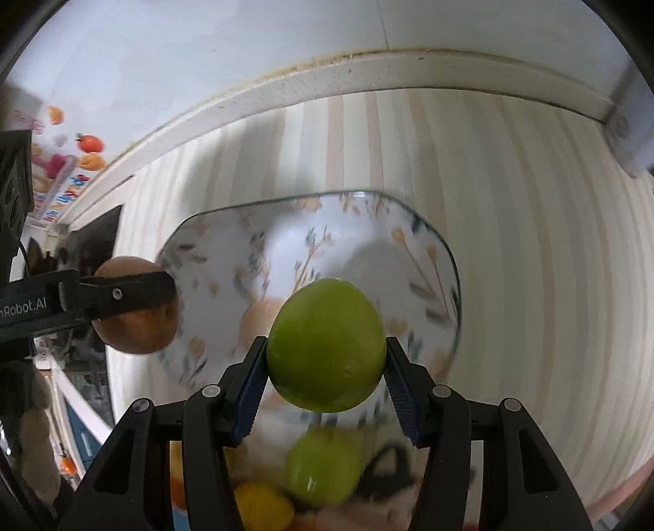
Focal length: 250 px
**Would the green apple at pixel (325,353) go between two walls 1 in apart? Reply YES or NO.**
NO

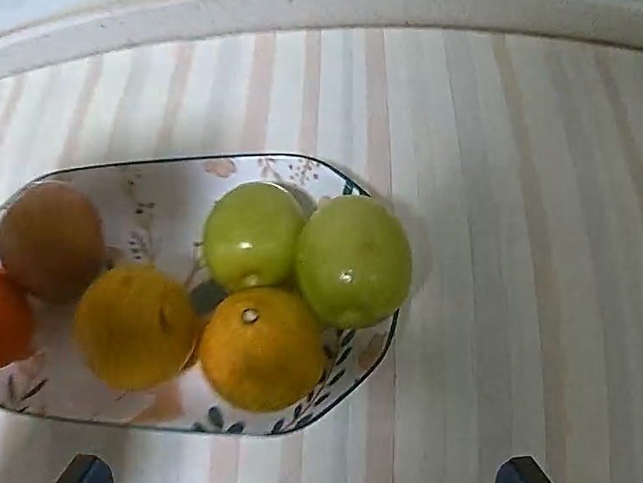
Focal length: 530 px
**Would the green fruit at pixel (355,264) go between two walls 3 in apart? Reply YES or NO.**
YES

